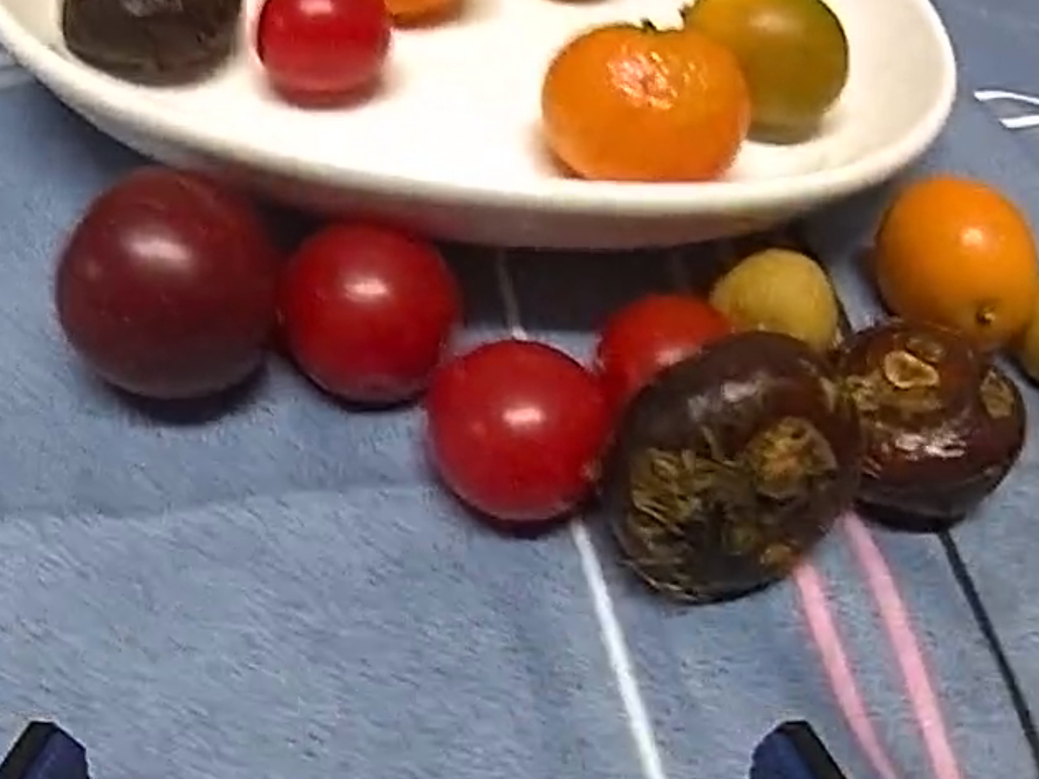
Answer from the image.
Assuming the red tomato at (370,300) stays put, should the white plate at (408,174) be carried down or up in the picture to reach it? Down
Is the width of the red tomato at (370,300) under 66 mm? Yes
